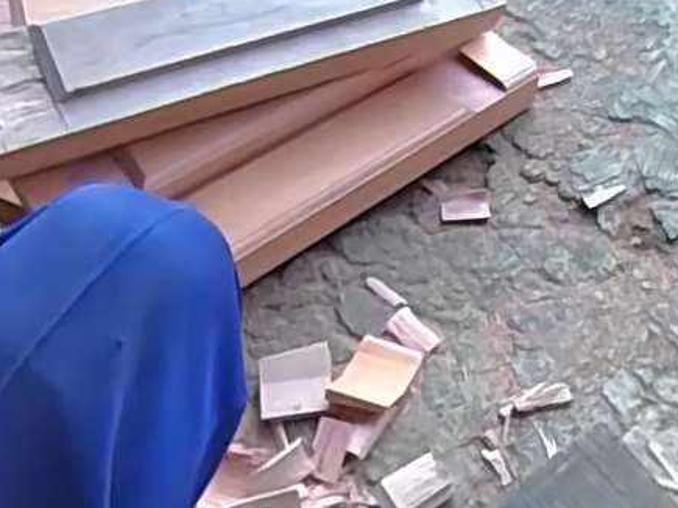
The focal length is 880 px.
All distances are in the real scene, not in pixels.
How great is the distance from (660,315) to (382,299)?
256 mm

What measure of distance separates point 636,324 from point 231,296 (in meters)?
0.45

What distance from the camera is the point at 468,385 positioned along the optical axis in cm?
75.5

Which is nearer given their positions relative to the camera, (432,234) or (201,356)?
(201,356)

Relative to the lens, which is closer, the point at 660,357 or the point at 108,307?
the point at 108,307

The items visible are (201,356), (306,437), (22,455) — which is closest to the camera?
(22,455)

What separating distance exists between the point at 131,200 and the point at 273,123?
0.39 metres

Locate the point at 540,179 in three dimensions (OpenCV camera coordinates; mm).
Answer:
(209, -77, 897)

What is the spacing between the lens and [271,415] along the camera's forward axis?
0.74 metres

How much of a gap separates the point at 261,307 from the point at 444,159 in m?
0.24

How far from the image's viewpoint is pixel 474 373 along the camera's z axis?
763 mm

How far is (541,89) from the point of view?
961 millimetres

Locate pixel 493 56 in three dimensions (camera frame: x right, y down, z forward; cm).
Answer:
(16.5, -21.1, 92.2)

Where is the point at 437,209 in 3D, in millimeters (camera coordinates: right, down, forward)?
(99, -45, 880)

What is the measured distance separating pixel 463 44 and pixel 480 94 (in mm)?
60

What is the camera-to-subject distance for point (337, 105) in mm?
871

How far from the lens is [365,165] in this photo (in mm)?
838

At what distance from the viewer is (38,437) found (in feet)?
1.34

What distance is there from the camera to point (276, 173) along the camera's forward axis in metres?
0.83

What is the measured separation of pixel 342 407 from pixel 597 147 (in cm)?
40.0

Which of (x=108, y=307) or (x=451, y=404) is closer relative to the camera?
(x=108, y=307)

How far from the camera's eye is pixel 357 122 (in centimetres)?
87.7

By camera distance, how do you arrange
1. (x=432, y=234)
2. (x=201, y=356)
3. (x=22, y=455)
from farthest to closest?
(x=432, y=234), (x=201, y=356), (x=22, y=455)
